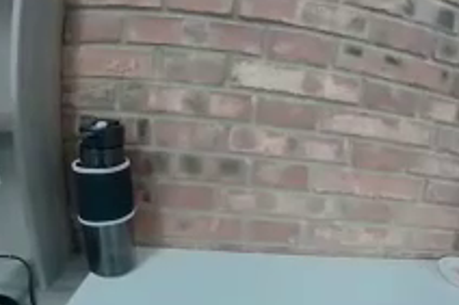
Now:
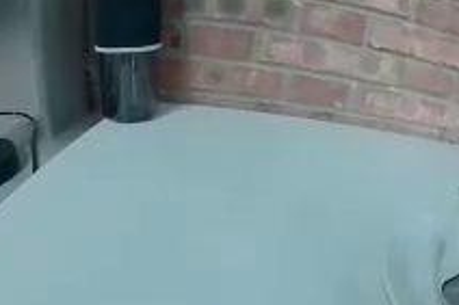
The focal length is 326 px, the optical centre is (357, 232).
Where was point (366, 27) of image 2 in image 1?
[309, 175]
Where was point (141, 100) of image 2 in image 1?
[121, 248]
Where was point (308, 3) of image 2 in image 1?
[257, 160]
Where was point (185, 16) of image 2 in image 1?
[152, 176]
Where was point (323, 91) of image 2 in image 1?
[277, 231]
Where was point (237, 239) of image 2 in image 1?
out of view
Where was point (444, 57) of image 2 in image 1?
[380, 191]
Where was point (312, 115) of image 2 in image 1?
[270, 251]
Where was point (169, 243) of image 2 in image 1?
out of view
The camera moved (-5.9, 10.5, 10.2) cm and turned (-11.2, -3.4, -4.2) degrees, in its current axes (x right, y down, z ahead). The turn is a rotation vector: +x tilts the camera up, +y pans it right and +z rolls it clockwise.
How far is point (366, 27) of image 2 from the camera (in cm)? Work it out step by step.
In image 1: (309, 175)
Lens distortion: too large to triangulate
Depth ~ 48.3 cm
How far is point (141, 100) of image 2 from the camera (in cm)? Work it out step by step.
In image 1: (121, 248)
Lens distortion: too large to triangulate
Depth ~ 39.2 cm
